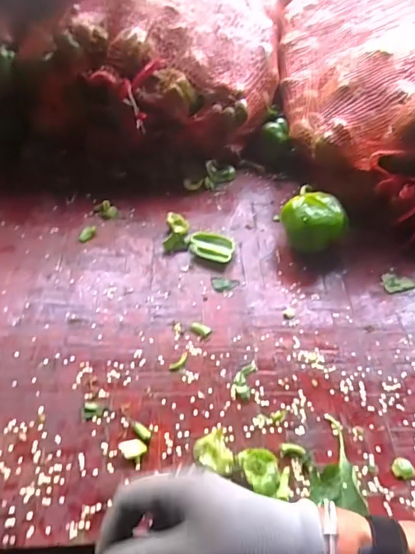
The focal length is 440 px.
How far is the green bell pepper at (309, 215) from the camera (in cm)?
66.5
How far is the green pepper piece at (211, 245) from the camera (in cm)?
65.3
